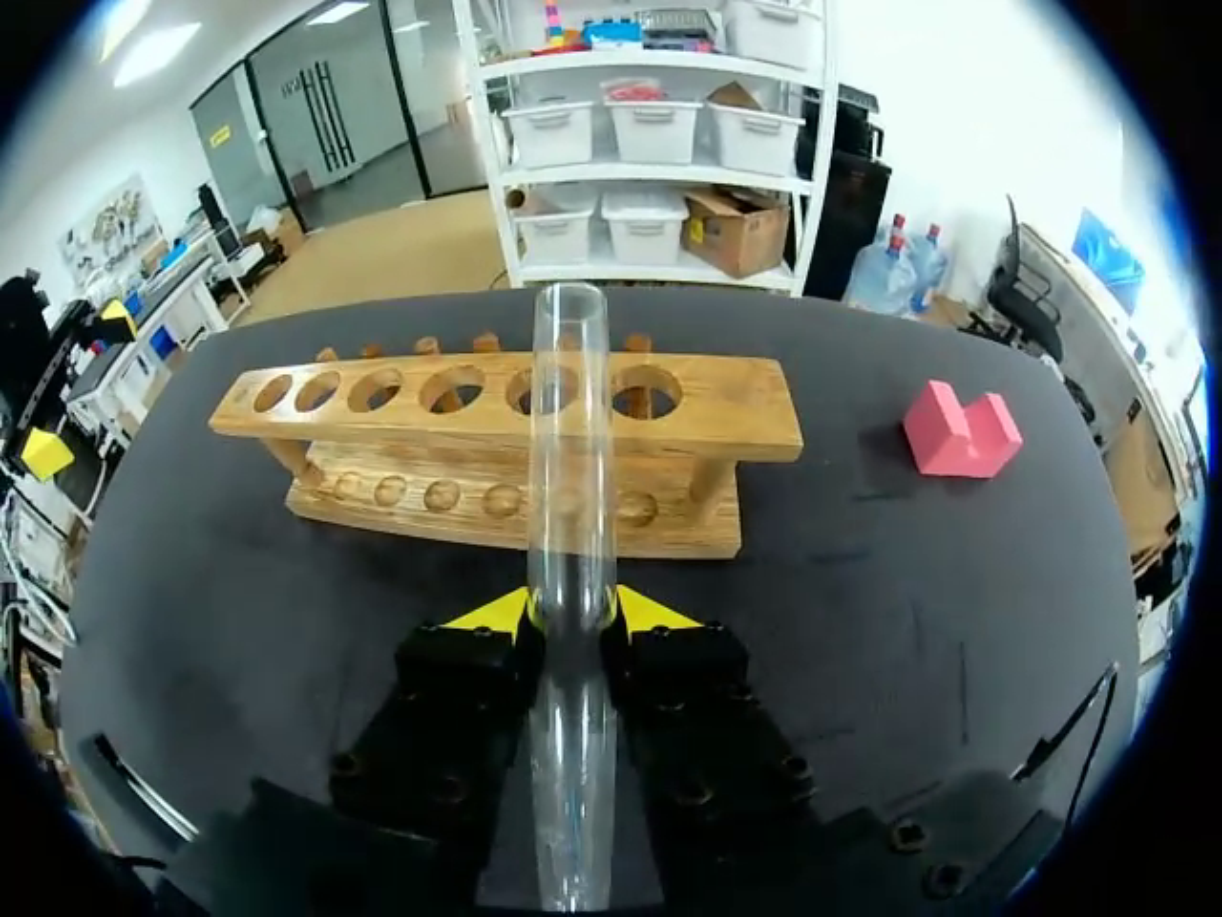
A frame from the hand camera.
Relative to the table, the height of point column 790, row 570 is 0mm.
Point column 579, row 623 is 71mm above the table.
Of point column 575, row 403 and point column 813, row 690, point column 575, row 403 is higher.
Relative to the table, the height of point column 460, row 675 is 89mm.
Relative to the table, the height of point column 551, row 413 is 91mm.
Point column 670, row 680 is 86mm above the table.
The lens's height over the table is 167mm.
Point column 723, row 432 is 85mm above the table.
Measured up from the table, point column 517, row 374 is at 85mm.
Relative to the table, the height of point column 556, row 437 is 89mm.
